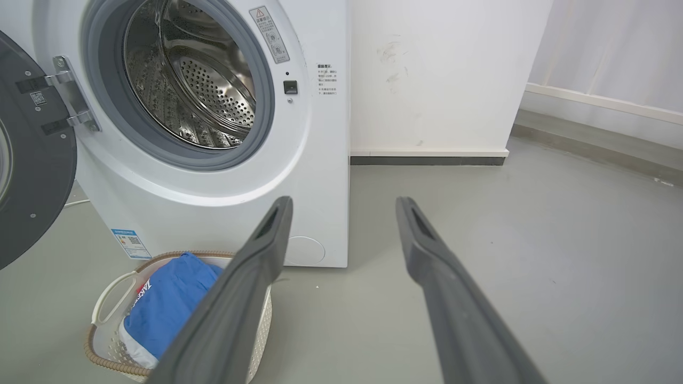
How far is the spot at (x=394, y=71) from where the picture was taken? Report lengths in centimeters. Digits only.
94.1
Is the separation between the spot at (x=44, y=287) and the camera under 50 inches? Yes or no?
Yes.
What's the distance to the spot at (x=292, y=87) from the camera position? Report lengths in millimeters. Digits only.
442
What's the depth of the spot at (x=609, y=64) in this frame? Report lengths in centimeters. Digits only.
117.0
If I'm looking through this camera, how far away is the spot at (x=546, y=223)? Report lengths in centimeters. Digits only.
83.4
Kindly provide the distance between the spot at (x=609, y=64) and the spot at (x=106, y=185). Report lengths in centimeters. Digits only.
197.7
